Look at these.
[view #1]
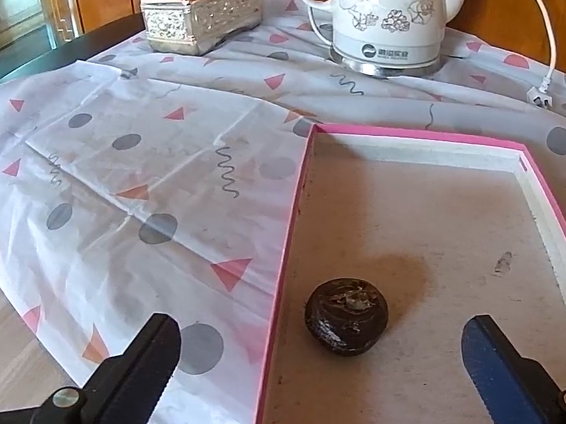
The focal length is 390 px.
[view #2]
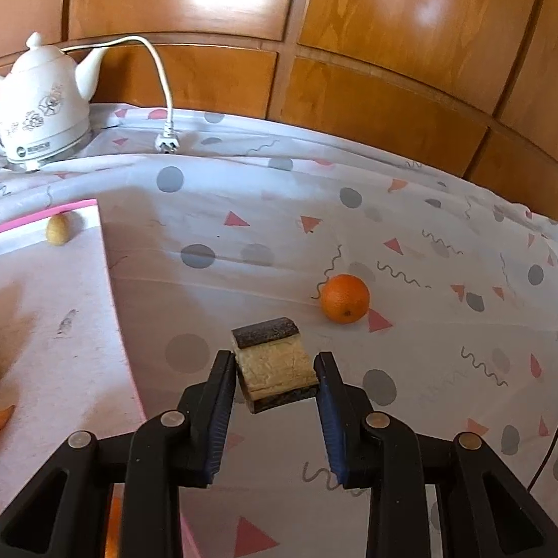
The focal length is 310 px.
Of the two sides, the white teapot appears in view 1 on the right.
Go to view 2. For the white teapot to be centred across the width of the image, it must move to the right.
